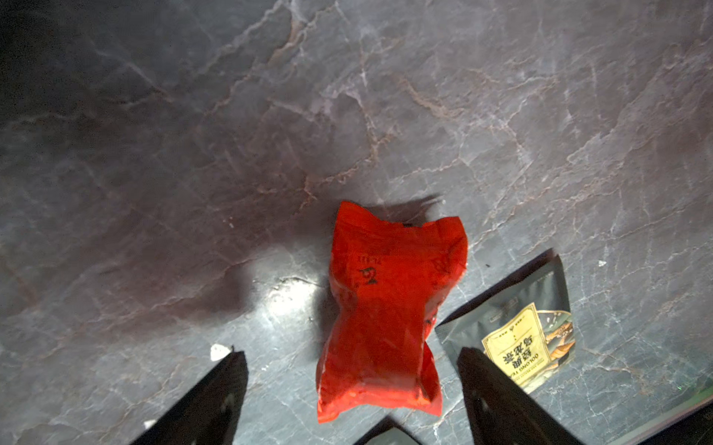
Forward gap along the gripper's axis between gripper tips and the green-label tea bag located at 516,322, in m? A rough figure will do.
0.04 meters.
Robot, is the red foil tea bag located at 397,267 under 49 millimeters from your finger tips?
Yes.
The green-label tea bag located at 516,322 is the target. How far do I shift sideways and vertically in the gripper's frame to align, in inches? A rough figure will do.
Right 4 inches, down 1 inch.
